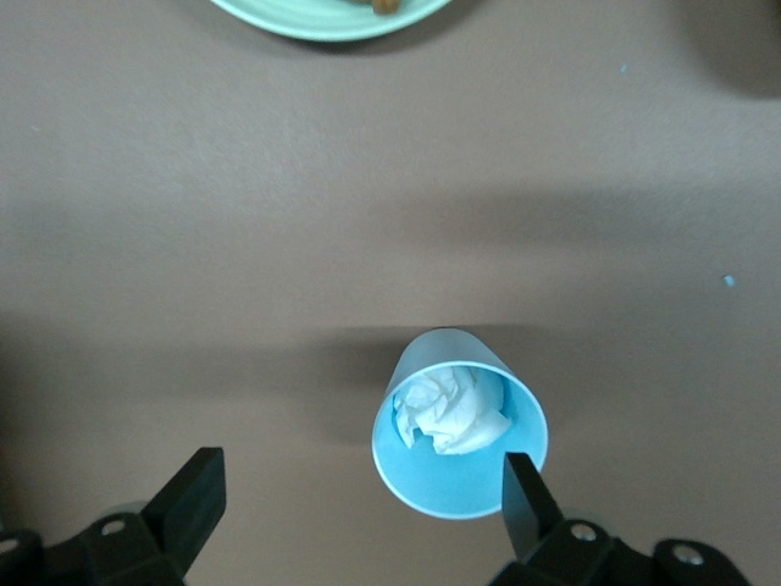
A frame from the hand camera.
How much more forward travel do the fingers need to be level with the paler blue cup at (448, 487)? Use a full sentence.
The approach depth from the fingertips to the paler blue cup at (448, 487) is about 6.1 cm.
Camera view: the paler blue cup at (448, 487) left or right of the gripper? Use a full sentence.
Relative to the gripper, the paler blue cup at (448, 487) is on the right.
